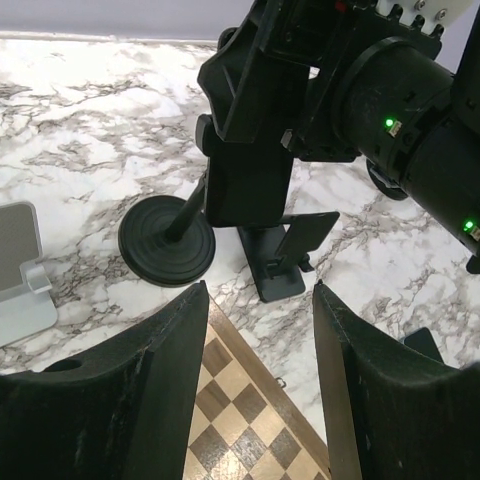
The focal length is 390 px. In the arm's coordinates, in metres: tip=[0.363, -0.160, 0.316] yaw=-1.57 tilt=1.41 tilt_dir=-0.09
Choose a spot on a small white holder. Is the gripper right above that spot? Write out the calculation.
Small white holder: at (1, 287)
Spot straight below the gripper: (118, 396)
Error right in the picture ≈ -0.116 m
Error up in the picture ≈ 0.072 m
Picture right, in the arm's axes = (cos(yaw), sin(yaw)) = (cos(-1.57), sin(-1.57)) = (0.001, -1.000)
Picture up, in the arm's axes = (-sin(yaw), cos(yaw)) = (1.000, 0.001)
Move = error right × picture right + error up × picture up = -0.116 × (0.001, -1.000) + 0.072 × (1.000, 0.001) = (0.072, 0.116) m
Goal = tip + move = (0.363, -0.160) + (0.072, 0.116) = (0.435, -0.044) m
Distance to move = √(0.072² + 0.116²) = 0.137 m
Lined up (within 0.02 m)? 0.137 ≥ 0.02, so no
